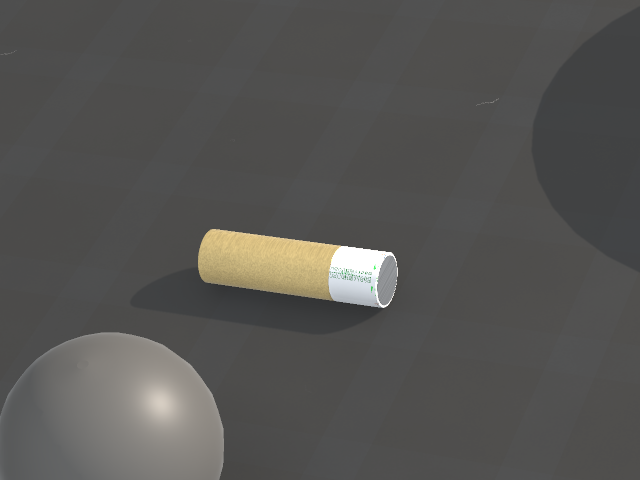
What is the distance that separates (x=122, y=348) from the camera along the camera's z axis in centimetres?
63.1

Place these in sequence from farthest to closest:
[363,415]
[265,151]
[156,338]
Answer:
[265,151] > [156,338] > [363,415]

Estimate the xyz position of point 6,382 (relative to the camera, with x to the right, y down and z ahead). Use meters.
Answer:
(-0.103, 0.047, 0.727)

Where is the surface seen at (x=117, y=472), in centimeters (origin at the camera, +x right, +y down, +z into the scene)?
(-5.6, 6.5, 61.4)

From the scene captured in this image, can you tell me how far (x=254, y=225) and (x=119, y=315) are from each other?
5.9 centimetres

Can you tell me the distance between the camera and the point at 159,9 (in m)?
0.88

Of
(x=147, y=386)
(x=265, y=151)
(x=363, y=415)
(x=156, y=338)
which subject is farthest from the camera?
(x=265, y=151)

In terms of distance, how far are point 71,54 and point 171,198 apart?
0.11m

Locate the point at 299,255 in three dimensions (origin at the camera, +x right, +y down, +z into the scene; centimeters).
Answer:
(-0.7, 0.5, 72.2)

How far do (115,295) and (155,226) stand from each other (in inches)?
1.43

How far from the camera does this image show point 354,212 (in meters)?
0.76

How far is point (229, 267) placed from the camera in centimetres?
73.1

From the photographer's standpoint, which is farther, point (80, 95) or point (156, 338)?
point (80, 95)

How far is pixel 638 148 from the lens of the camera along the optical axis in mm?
762

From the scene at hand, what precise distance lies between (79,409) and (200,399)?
0.123ft

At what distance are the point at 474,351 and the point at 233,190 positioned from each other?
12.8 cm

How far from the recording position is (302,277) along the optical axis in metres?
0.72

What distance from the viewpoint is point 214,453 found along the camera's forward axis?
634mm

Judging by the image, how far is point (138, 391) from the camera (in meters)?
0.62

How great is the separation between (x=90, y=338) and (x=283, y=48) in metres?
0.24

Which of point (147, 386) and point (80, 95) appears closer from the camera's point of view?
point (147, 386)

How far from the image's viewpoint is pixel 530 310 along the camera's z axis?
709mm

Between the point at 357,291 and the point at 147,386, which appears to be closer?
the point at 147,386
